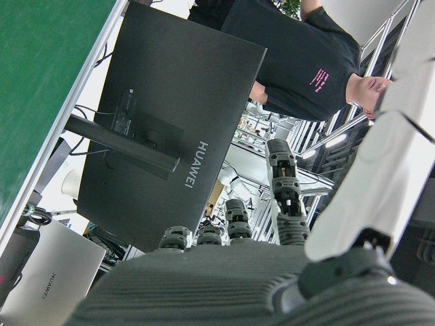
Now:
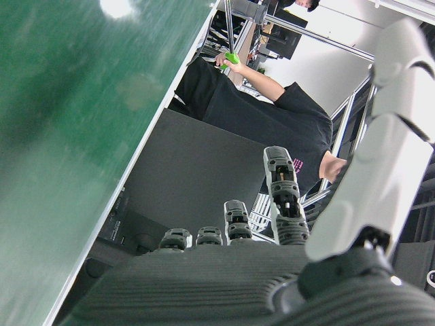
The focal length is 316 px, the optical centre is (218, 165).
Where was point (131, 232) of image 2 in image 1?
[140, 129]
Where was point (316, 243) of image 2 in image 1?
on the gripper
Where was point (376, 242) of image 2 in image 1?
on the gripper
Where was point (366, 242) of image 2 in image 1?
on the gripper
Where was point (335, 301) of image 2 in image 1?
on the gripper
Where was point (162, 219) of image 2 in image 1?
[166, 117]
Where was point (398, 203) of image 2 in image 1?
on the gripper
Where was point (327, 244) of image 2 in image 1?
on the gripper
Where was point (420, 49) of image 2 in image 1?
out of view
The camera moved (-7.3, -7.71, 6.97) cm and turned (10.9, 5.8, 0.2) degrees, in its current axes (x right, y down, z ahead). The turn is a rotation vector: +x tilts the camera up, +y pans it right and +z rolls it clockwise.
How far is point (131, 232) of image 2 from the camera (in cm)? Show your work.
In image 1: (140, 129)
Lens distortion: small
With the camera's turn undone = (140, 129) rotated by (-10.9, -5.8, -0.2) degrees = (105, 190)
Shift in y = 190 - 232 = -42 px
Pixels from centre = 190 - 165 = 25 px
Depth = (focal length * move down - pixels from centre * move ahead) / shift = (316 * (-7.71) - 25 * 6.97) / (-42) = (-2436.36 - 174.25) / (-42) = -2610.61 / (-42) = 62.2 cm
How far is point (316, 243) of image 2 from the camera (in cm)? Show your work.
In image 1: it moves with the camera, so can't triangulate
Depth ≈ 7.8 cm
